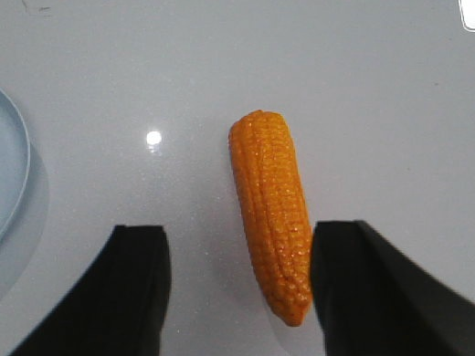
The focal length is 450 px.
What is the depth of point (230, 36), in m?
0.40
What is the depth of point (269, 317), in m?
0.28
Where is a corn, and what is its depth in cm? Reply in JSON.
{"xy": [277, 229], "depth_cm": 26.5}
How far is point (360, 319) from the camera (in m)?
0.08
